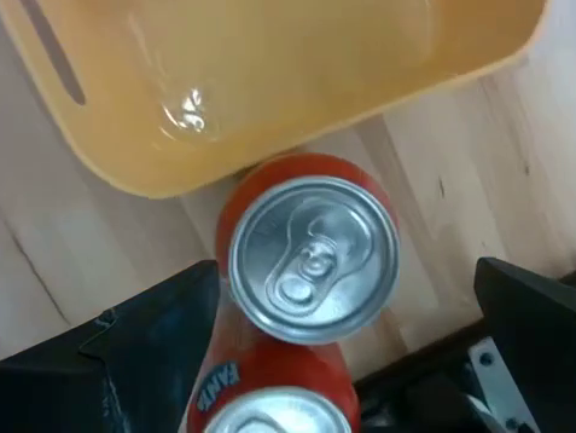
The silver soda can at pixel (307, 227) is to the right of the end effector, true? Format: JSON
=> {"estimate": false}
